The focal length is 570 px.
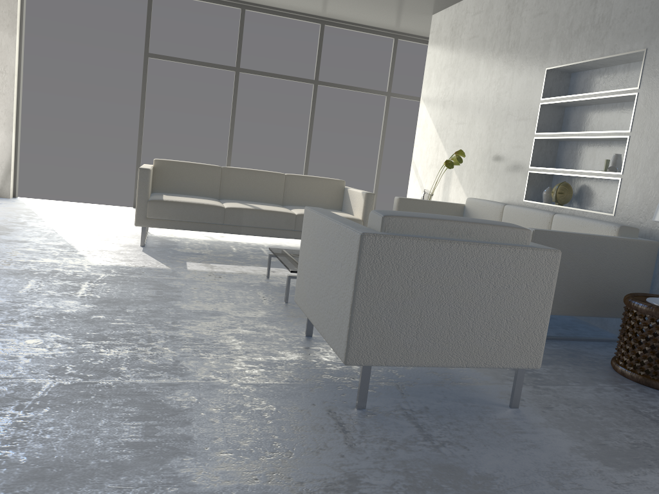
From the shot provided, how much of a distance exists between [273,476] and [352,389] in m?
0.66

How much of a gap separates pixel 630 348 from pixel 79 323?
2427 millimetres

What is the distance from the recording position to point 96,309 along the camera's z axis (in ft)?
8.64

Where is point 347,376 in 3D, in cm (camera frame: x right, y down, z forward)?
(7, 50, 219)

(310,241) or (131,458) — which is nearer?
(131,458)

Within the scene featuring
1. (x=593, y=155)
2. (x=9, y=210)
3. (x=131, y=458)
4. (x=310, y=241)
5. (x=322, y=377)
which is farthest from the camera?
(x=9, y=210)

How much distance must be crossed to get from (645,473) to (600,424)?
33 cm

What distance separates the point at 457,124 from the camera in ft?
17.9

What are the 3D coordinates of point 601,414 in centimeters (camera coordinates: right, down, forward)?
(101, 62, 212)

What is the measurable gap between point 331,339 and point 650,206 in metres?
2.24

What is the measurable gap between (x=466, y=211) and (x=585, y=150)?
40.2 inches

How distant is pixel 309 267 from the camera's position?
2.36 meters

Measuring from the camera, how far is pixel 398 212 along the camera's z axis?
6.36 ft

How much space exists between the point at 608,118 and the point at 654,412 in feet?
7.64

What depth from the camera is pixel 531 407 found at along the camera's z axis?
210 cm

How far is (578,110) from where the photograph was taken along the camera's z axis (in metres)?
4.15

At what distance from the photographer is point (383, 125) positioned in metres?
7.31

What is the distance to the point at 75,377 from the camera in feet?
6.17

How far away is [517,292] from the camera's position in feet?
6.46

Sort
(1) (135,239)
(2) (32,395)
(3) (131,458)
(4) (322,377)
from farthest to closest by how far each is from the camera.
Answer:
(1) (135,239) → (4) (322,377) → (2) (32,395) → (3) (131,458)

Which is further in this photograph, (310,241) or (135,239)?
(135,239)

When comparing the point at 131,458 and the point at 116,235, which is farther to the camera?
the point at 116,235

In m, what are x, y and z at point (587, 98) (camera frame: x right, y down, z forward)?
(1.70, -0.98, 3.76)
